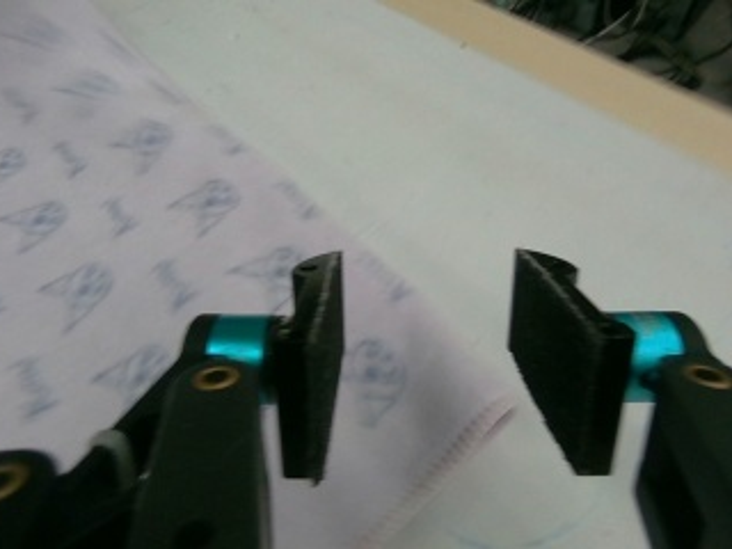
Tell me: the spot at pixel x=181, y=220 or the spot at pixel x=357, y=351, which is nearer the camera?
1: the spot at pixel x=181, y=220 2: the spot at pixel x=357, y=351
2
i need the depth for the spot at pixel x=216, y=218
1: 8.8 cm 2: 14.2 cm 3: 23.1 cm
3
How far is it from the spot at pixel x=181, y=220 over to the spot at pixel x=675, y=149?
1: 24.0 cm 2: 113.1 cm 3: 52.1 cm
1
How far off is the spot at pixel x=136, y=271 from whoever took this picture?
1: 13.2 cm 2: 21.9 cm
2
